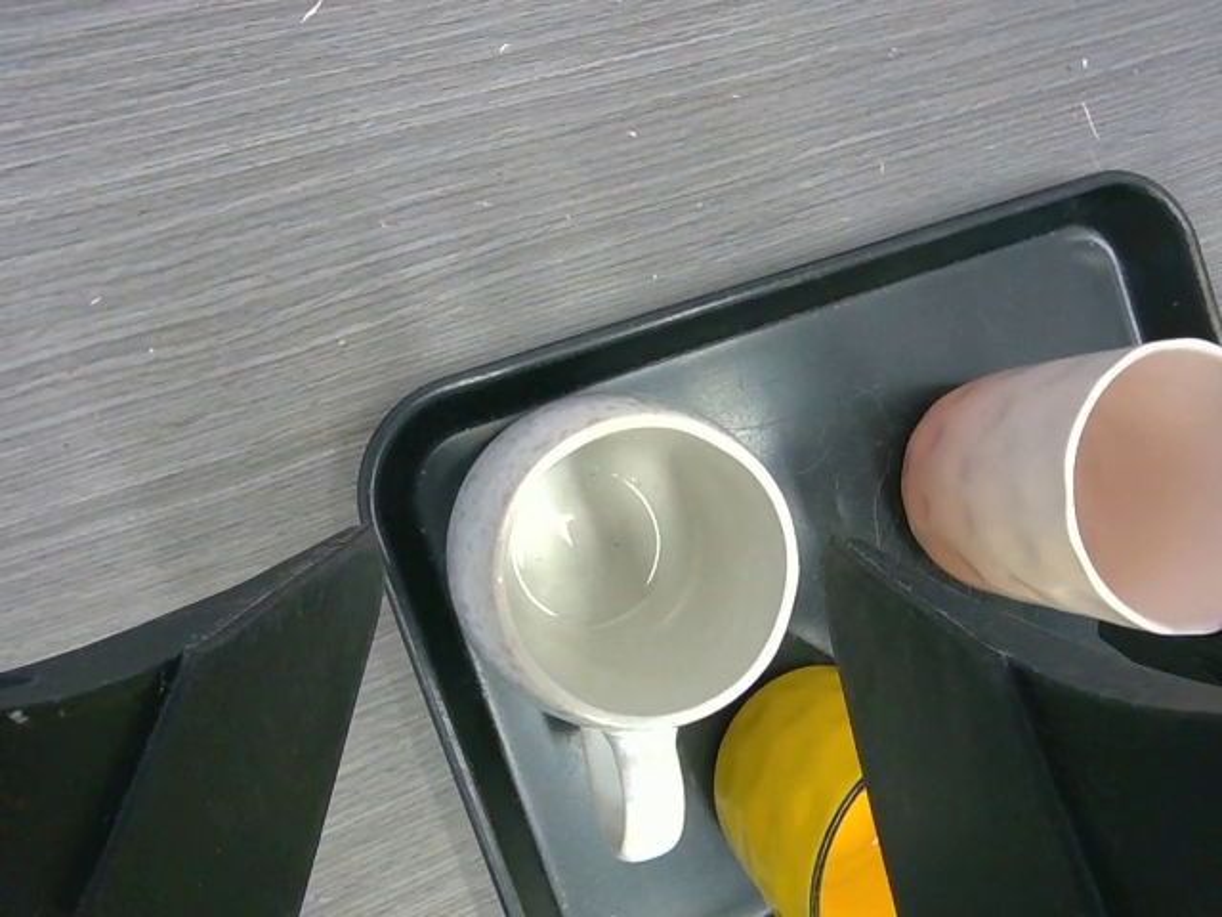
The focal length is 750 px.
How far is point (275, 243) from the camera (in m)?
0.245
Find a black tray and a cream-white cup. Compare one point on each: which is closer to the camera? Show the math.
Black tray: pixel (816, 362), depth: about 28.8 cm
Cream-white cup: pixel (621, 545), depth: about 26.0 cm
Comparison: 26.0 < 28.8
Closer to the camera: cream-white cup
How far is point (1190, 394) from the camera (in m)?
0.233
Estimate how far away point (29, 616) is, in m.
0.227
